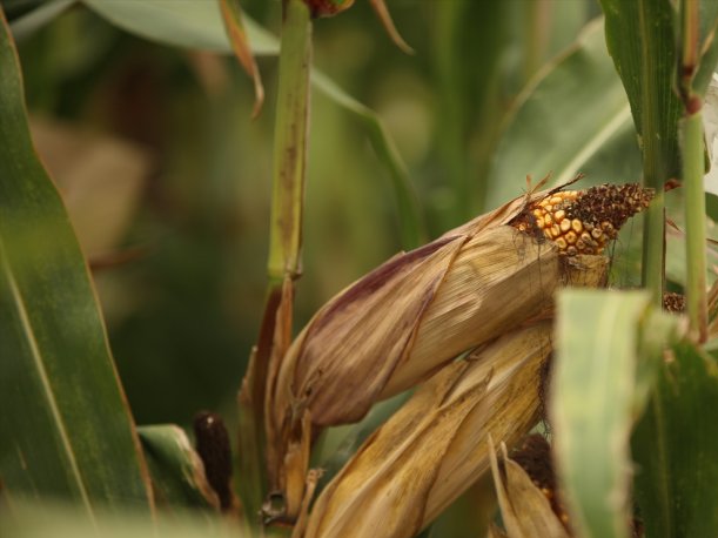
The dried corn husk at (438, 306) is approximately 2 inches in width.
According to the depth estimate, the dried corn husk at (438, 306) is 32 inches from the camera.
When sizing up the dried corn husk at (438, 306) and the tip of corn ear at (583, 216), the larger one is the dried corn husk.
